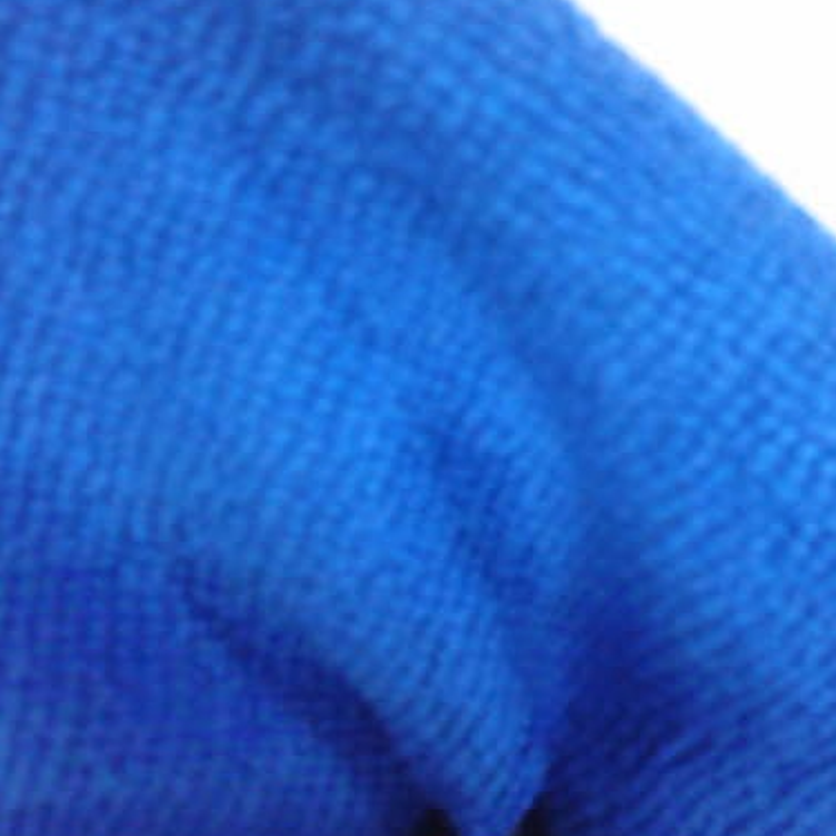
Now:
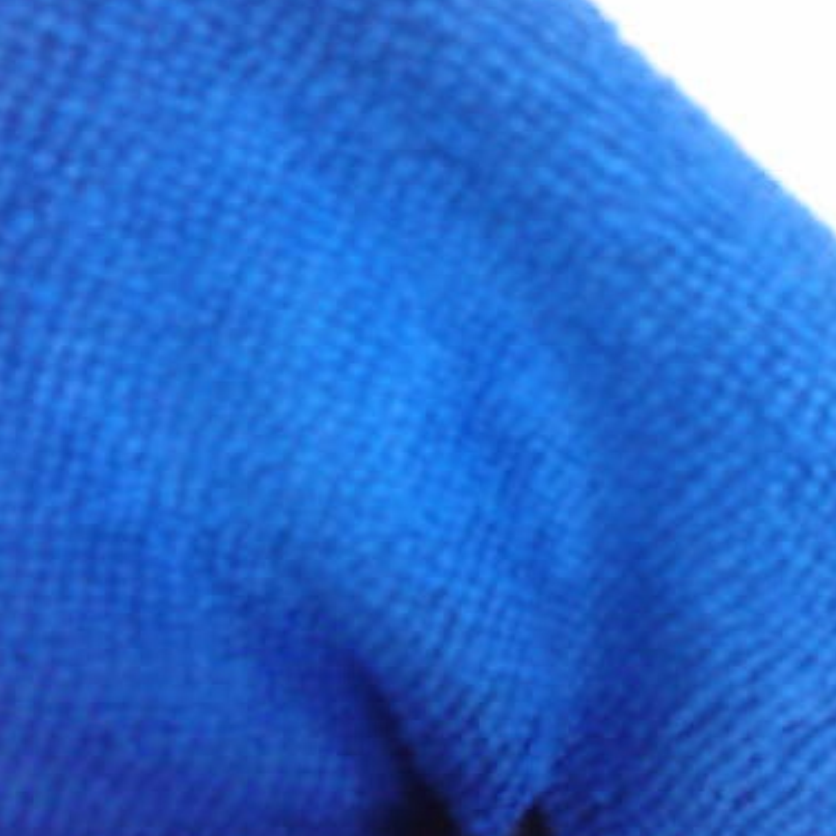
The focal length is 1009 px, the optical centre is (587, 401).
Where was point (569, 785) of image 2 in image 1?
moved
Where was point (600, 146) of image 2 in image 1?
moved
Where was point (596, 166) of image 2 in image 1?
moved
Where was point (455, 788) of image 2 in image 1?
moved
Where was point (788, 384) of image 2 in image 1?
moved
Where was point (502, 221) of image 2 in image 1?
moved
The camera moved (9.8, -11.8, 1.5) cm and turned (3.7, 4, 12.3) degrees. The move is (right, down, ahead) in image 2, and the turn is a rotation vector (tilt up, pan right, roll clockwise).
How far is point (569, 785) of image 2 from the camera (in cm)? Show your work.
Same point in image 1: it moved, so can't triangulate
Depth by eye ≈ 9.6 cm
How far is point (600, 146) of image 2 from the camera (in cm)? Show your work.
Same point in image 1: it moved, so can't triangulate
Depth by eye ≈ 8.1 cm
